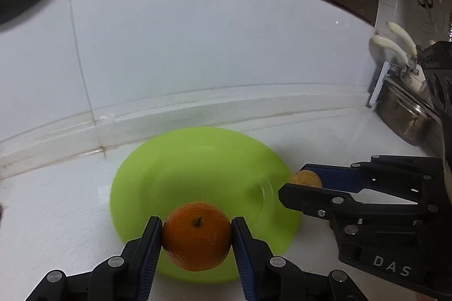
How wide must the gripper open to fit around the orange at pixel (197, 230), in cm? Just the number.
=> 3.6
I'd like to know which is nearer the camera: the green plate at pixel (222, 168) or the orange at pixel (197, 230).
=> orange
